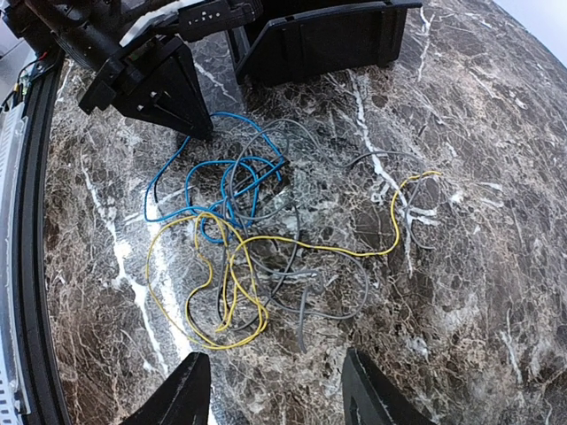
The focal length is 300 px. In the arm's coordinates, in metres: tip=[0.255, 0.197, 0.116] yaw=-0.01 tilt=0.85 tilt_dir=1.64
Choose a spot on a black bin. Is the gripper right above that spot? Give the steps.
Black bin: pixel (302, 39)
Going straight down, the gripper lands at: (292, 351)
Offset right in the picture ≈ 0.019 m
Offset up in the picture ≈ 0.231 m
Picture right, in the arm's axes = (cos(yaw), sin(yaw)) = (cos(-0.01), sin(-0.01)) = (1.000, -0.010)
Picture up, in the arm's axes = (-sin(yaw), cos(yaw)) = (0.010, 1.000)
Move = offset right · picture right + offset up · picture up = 0.019 · (1.000, -0.010) + 0.231 · (0.010, 1.000) = (0.021, 0.231) m
Target = tip + move = (0.255, 0.197) + (0.021, 0.231) = (0.276, 0.428) m
Length of the move = √(0.021² + 0.231²) = 0.232 m
Lined up (within 0.02 m)? 0.232 ≥ 0.02, so no
